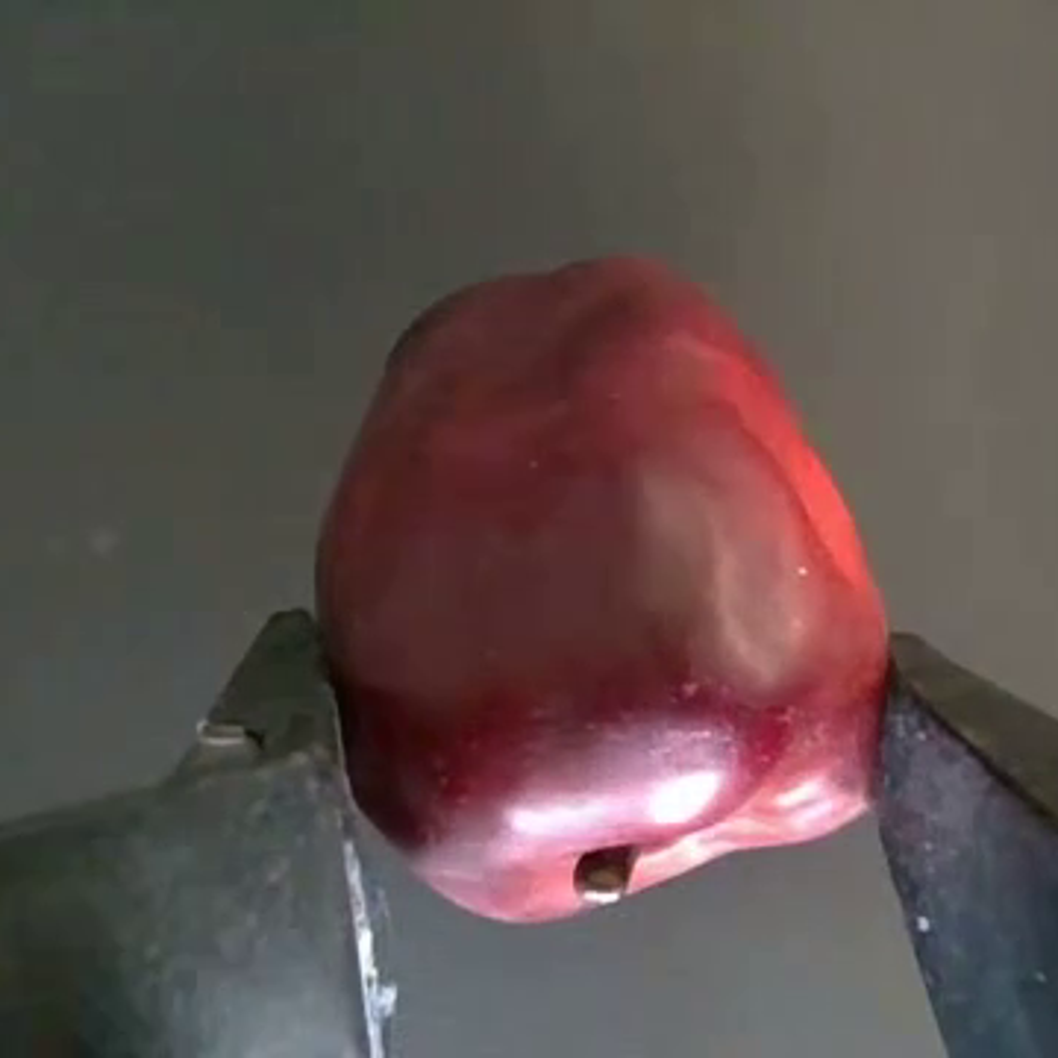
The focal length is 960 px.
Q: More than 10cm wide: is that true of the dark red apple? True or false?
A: false
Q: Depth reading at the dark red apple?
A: The depth is 8.4cm.
